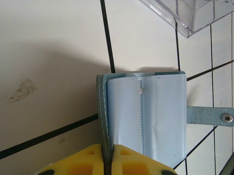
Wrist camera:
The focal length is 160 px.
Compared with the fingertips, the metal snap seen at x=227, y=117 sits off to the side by 11.6 cm to the right.
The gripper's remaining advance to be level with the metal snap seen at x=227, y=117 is 5.8 cm.
